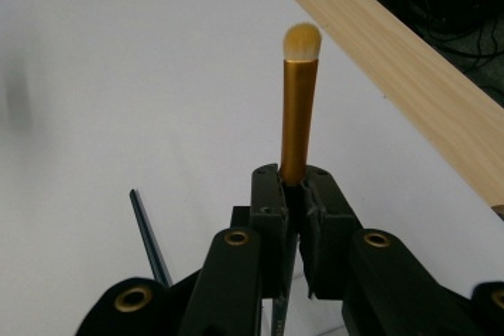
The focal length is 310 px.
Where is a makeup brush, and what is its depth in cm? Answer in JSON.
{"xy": [302, 36], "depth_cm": 7.8}
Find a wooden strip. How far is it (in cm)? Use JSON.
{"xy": [501, 160], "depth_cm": 27.9}
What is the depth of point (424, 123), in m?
0.300
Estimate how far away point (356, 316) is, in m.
0.068
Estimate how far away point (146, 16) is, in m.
0.374
